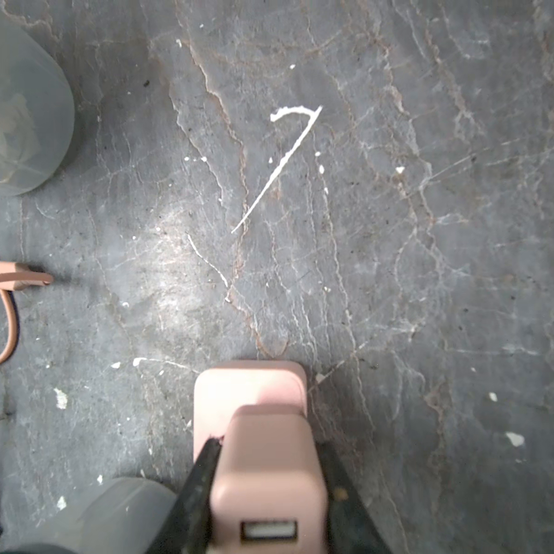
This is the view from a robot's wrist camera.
distance camera the small pink charger cube at pixel (266, 471)
Report lengths in centimetres. Number only. 6.7
How much do the fingers need to go left or right to get in line with the small pink charger cube at pixel (266, 471), in centimetres? left by 0.2
